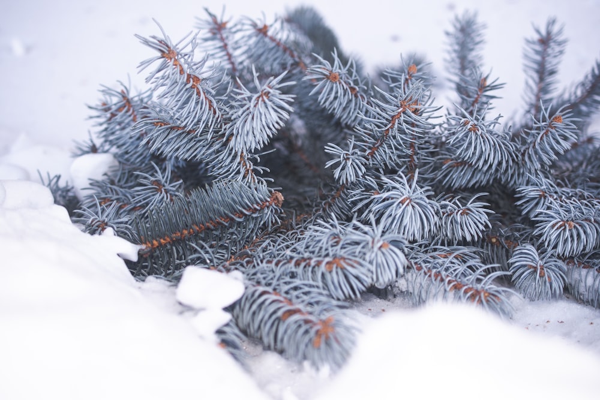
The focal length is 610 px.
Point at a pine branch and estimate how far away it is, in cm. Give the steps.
Location: (203, 223)
Edges: (140, 249), (279, 193)
Size in the image = sqrt((279 - 140)^2 + (249 - 193)^2) = 150 px
Real size: about 11.0 cm
Distance = focal length * real size / size in the image = 610 * 11.0 / 150 = 44.7 cm
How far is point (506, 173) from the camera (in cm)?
48.5
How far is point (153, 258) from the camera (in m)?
0.45
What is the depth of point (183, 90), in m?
0.43
